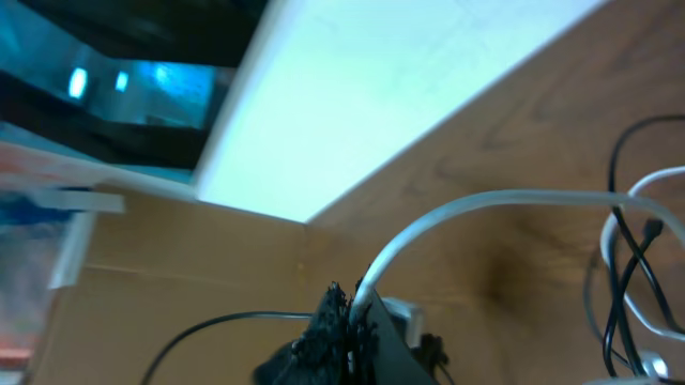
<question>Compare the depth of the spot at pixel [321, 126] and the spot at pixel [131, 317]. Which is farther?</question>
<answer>the spot at pixel [131, 317]</answer>
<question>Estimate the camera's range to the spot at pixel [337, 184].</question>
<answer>92.1 cm</answer>
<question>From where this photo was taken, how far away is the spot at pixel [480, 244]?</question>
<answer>54.2 cm</answer>
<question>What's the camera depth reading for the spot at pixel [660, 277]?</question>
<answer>34.5 cm</answer>
